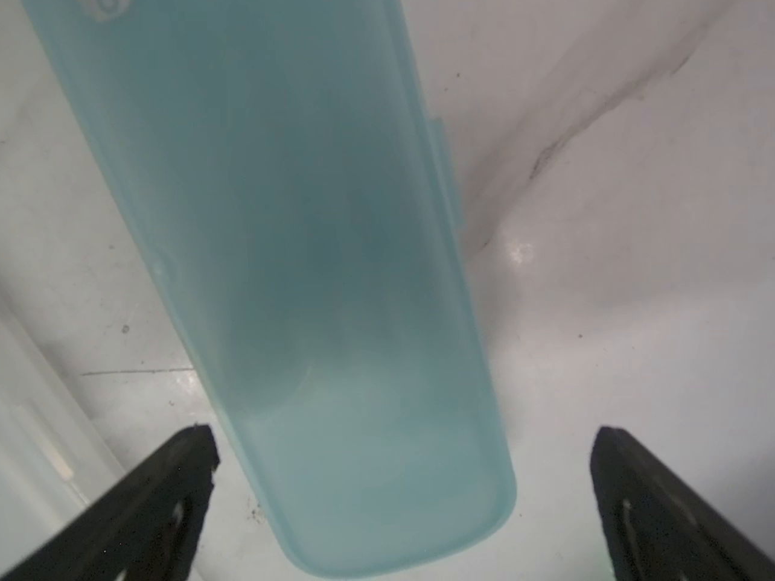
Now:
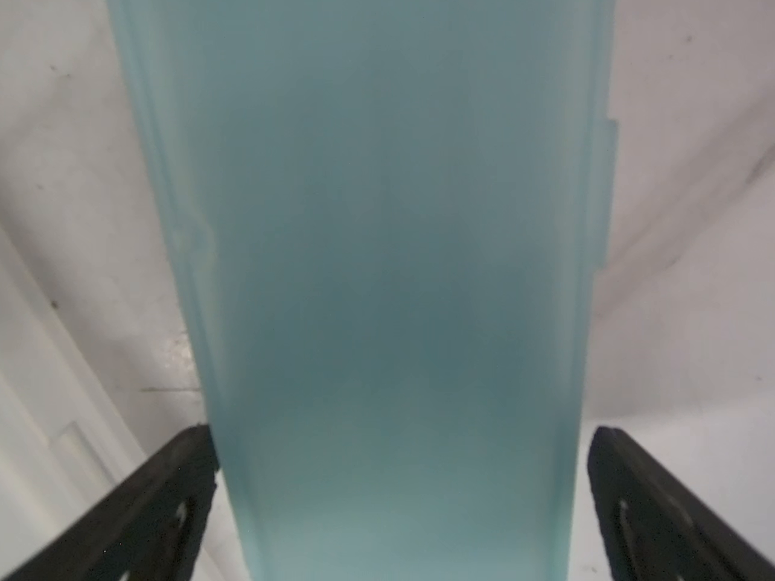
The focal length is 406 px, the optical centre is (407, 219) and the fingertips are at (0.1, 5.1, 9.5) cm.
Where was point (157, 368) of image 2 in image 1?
[92, 356]
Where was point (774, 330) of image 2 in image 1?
[582, 290]
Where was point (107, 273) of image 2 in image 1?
[46, 284]
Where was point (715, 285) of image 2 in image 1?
[525, 259]
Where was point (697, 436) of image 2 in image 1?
[544, 379]
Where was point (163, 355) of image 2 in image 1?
[96, 345]
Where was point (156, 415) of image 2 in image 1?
[96, 394]
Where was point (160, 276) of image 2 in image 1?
[85, 283]
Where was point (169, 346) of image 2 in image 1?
[100, 337]
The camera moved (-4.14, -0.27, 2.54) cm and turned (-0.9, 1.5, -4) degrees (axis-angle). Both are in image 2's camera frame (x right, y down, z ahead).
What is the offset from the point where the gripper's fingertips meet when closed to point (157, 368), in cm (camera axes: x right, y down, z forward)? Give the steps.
Same point in image 1: (92, 356)
Lens distortion: small
With the camera's turn undone = (92, 356) rotated by (0.9, -1.5, 4) degrees = (67, 329)
Parallax in x = 67 - 157 = -90 px
Pixels from centre = 67 - 407 = -340 px
Depth = (focal length × move right - pixels from centre × move ahead) / parallax = (406 × (-4.14) - (-340) × 2.54) / (-90) = (-1680.84 - (-863.6)) / (-90) = -817.24 / (-90) = 9.1 cm
Right of the camera ≈ -5.6 cm
Down from the camera ≈ 3.1 cm
From the fingertips = (right, down, depth) - fingertips = (-5.6, 3.1, 9.1) - (0.1, 5.1, 9.5) = (-5.7, -2.0, -0.4) cm
Would the fingertips close on that exact spot? no
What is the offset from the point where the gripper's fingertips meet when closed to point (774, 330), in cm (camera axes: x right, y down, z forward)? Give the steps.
Same point in image 1: (582, 290)
Lens distortion: small
With the camera's turn undone = (582, 290) rotated by (0.9, -1.5, 4) degrees = (564, 294)
Parallax in x = 564 - 774 = -210 px
Pixels from centre = 564 - 407 = 157 px
Depth = (focal length × move right - pixels from centre × move ahead) / parallax = (406 × (-4.14) - 157 × 2.54) / (-210) = (-1680.84 - 398.78) / (-210) = -2079.62 / (-210) = 9.9 cm
Right of the camera = (x - centre x) × depth / focal length = (774 - 407) × 9.9 / 406 = 8.9 cm
Down from the camera = (y - centre y) × depth / focal length = (330 - 219) × 9.9 / 406 = 2.7 cm
From the fingertips = (right, down, depth) - fingertips = (8.9, 2.7, 9.9) - (0.1, 5.1, 9.5) = (8.8, -2.4, 0.4) cm
Would the fingertips close on that exact spot? no
